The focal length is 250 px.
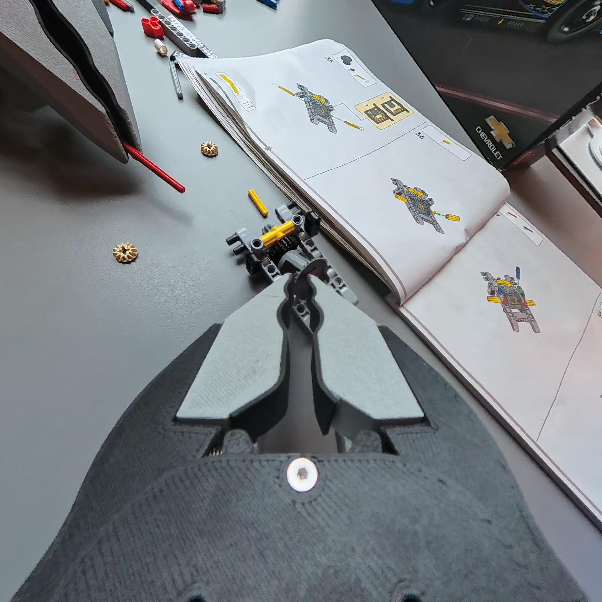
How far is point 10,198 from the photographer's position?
152 mm

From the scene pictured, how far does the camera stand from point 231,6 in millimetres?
270

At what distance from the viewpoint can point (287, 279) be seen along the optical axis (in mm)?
125

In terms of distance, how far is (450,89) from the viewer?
0.972ft

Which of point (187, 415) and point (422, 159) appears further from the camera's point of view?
point (422, 159)

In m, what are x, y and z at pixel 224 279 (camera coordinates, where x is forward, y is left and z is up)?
(0.166, 0.050, 0.014)

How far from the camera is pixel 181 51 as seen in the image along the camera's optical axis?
0.230 m

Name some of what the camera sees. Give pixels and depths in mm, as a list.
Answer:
- assembly (277, 247): 165 mm
- dark box (504, 65): 249 mm
- red axle (153, 169): 159 mm

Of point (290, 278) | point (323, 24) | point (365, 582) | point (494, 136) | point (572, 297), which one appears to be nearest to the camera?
point (365, 582)

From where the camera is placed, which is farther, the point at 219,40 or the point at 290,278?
the point at 219,40

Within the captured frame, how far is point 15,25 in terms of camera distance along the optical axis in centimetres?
11.7

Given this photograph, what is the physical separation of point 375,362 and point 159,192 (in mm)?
183

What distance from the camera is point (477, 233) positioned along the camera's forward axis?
0.233 metres

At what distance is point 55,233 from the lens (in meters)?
0.152

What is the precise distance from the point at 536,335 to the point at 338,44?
14.39 inches

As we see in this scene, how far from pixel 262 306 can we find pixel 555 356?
246mm

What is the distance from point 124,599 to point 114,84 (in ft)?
0.721

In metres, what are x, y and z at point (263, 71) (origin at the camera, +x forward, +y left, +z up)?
(0.241, 0.036, 0.218)
